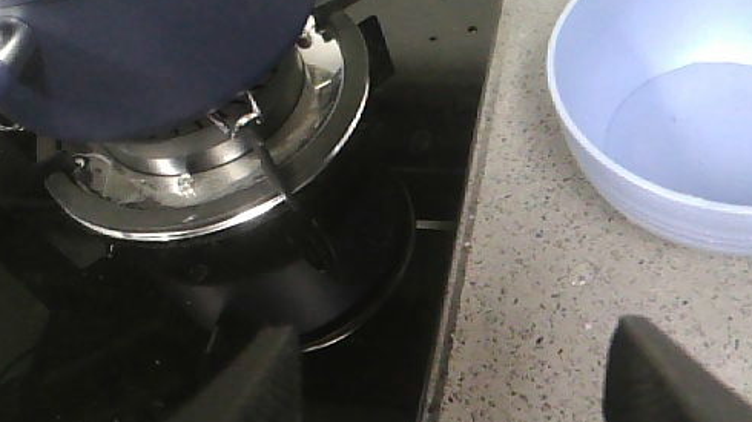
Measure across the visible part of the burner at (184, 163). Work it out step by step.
Real size ≈ 15.9 cm
Endpoints: (70, 213), (368, 84)
Apparent size = √((368 - 70)² + (213 - 84)²) = 325 px
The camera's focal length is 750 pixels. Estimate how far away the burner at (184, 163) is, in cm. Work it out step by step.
Distance from the camera = focal length · real size / apparent size = 750 · 15.9 / 325 = 36.7 cm
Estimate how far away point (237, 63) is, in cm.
30.8
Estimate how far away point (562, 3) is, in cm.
43.2
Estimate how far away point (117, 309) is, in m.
0.34
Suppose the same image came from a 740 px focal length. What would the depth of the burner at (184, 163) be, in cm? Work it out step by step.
Distance from the camera = focal length · real size / apparent size = 740 · 15.9 / 325 = 36.2 cm
